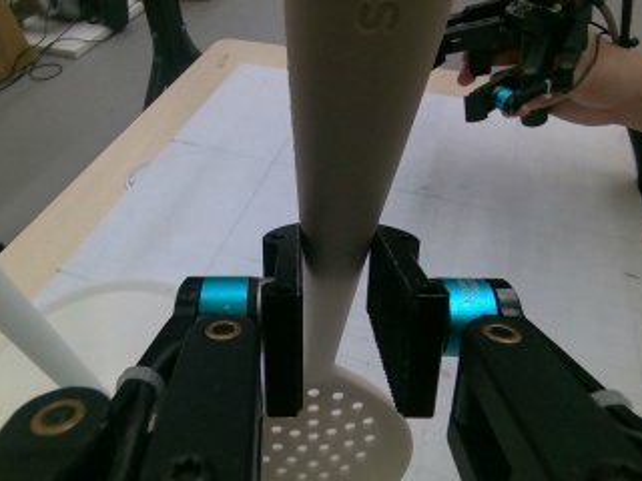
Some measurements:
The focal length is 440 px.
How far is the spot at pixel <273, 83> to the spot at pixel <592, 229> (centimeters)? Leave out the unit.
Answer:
41.4
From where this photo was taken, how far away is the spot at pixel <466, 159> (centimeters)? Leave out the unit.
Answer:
49.1
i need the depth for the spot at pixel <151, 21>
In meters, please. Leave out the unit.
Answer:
1.233
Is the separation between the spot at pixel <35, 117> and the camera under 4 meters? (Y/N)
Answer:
Y
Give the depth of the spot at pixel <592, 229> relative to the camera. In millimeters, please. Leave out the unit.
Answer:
427
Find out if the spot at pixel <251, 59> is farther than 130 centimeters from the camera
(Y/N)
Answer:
N
